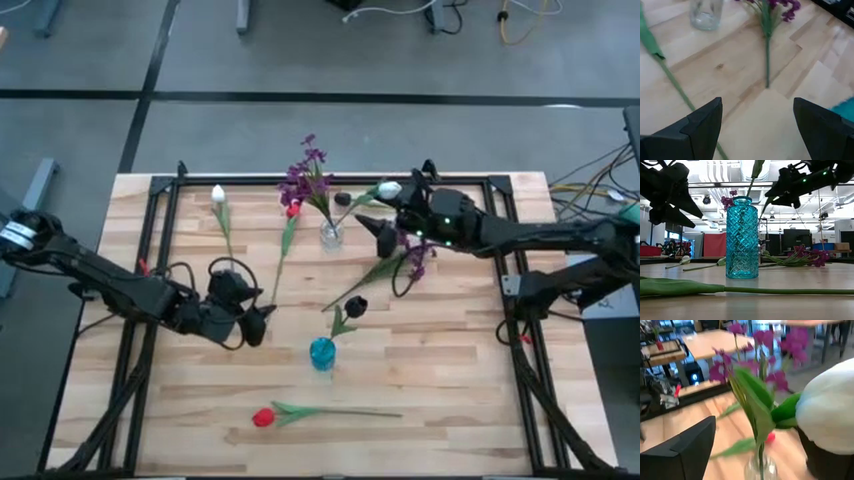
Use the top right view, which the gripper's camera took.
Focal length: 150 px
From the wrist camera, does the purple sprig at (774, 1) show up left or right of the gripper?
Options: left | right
right

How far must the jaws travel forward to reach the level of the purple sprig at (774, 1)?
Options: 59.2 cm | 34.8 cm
34.8 cm

